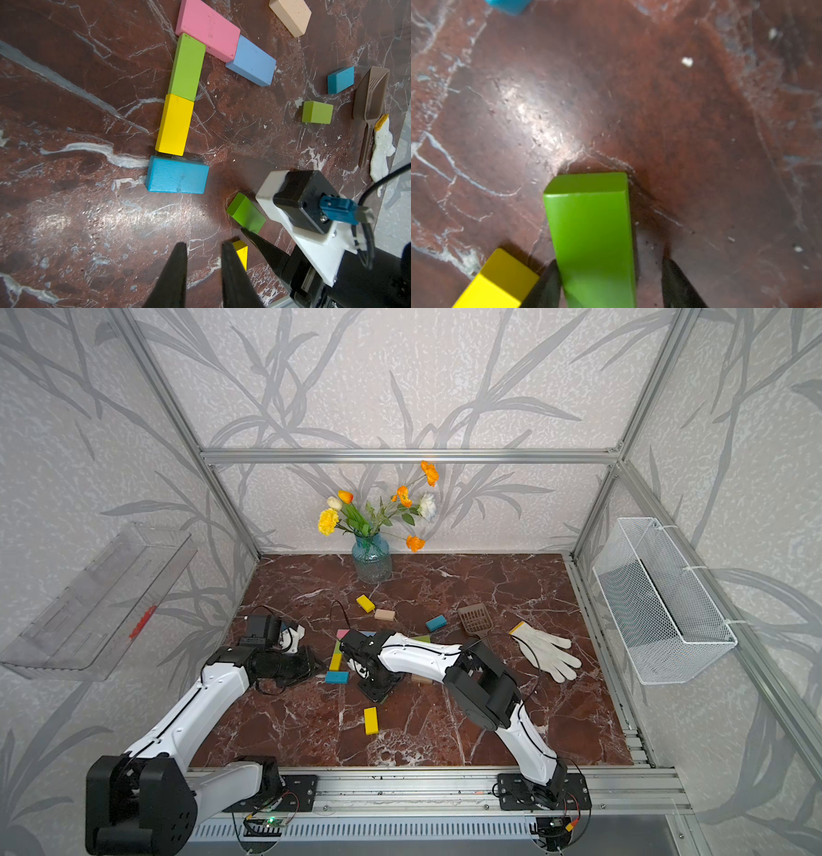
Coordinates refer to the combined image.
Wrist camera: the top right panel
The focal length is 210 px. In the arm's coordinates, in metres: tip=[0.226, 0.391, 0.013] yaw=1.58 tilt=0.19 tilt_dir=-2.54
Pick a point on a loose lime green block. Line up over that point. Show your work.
Loose lime green block: pixel (592, 245)
Going straight down, the gripper lands at: (612, 267)
Error right in the picture ≈ -0.007 m
Error up in the picture ≈ 0.021 m
Picture right, in the arm's axes = (cos(yaw), sin(yaw)) = (cos(1.58), sin(1.58)) = (-0.009, 1.000)
Picture up, in the arm's axes = (-sin(yaw), cos(yaw)) = (-1.000, -0.009)
Move = error right × picture right + error up × picture up = -0.007 × (-0.009, 1.000) + 0.021 × (-1.000, -0.009) = (-0.021, -0.007) m
New position = tip + move = (0.226, 0.391) + (-0.021, -0.007) = (0.205, 0.384) m
Length of the move = √((-0.021)² + (-0.007)²) = 0.022 m
Lined up before the move (within 0.02 m)? 0.022 ≥ 0.02, so no
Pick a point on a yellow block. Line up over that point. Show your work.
Yellow block: pixel (490, 294)
Going straight down, the gripper lands at: (612, 267)
Error right in the picture ≈ -0.052 m
Error up in the picture ≈ -0.009 m
Picture right, in the arm's axes = (cos(yaw), sin(yaw)) = (cos(1.58), sin(1.58)) = (-0.009, 1.000)
Picture up, in the arm's axes = (-sin(yaw), cos(yaw)) = (-1.000, -0.009)
Move = error right × picture right + error up × picture up = -0.052 × (-0.009, 1.000) + (-0.009) × (-1.000, -0.009) = (0.009, -0.052) m
New position = tip + move = (0.226, 0.391) + (0.009, -0.052) = (0.235, 0.339) m
Length of the move = √(0.009² + (-0.052)²) = 0.053 m
Lined up before the move (within 0.02 m)? 0.053 ≥ 0.02, so no
